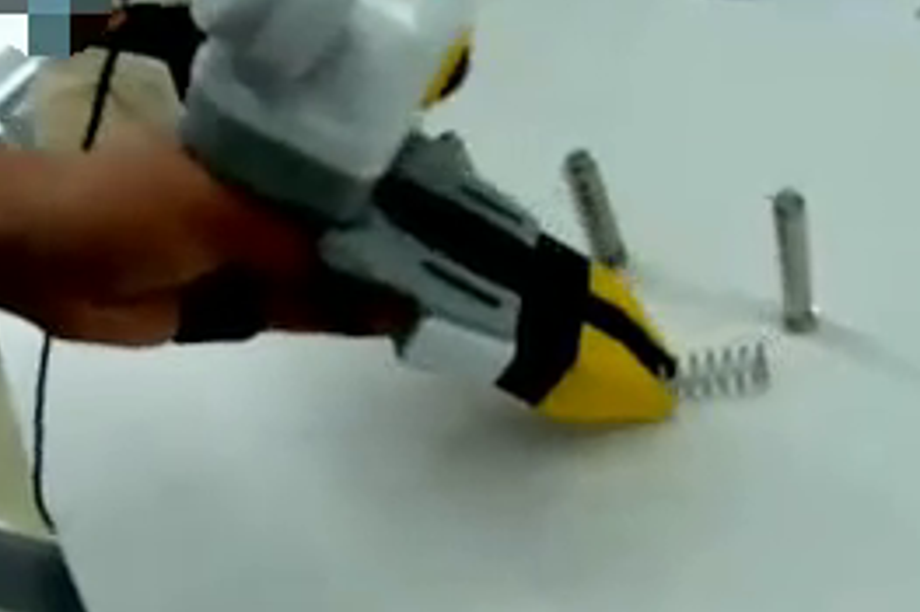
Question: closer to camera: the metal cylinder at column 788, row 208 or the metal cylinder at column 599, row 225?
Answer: The metal cylinder at column 788, row 208

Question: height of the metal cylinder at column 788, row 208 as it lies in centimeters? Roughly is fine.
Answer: Approximately 6 centimetres

